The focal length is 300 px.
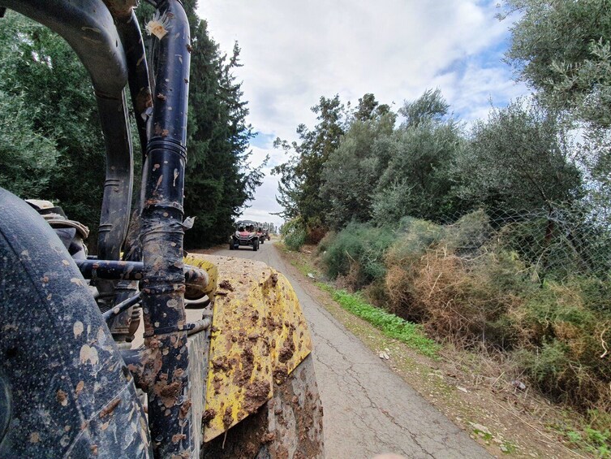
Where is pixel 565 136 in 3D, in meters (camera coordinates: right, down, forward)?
(5.16, -1.85, 5.92)

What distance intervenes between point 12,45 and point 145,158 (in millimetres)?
10786

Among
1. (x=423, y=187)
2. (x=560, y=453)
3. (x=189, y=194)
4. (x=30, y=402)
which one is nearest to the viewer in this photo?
(x=30, y=402)

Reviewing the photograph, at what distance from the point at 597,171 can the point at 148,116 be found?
6.87 m

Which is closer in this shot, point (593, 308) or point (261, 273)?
point (261, 273)

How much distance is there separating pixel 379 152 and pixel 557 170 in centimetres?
865

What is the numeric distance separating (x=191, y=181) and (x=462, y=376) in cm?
1450

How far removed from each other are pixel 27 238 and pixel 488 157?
8.59 metres

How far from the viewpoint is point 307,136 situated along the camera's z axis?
25076 millimetres

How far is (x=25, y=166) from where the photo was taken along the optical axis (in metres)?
7.18

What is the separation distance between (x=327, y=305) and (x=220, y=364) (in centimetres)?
709

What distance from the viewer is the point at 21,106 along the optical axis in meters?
7.37

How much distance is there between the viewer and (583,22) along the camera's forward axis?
20.2 feet

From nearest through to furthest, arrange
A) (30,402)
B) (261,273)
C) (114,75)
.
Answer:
(30,402), (114,75), (261,273)

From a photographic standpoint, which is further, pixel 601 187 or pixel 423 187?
pixel 423 187

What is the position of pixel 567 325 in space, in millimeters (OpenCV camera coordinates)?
(3593, 1311, 4085)

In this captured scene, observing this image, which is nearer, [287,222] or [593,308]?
[593,308]

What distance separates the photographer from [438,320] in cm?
591

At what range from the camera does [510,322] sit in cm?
485

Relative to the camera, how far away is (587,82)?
17.9 feet

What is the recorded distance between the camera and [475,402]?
3961mm

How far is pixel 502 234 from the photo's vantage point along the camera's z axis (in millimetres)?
6256

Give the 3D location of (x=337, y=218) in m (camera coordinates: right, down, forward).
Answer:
(1.68, -0.56, 15.85)
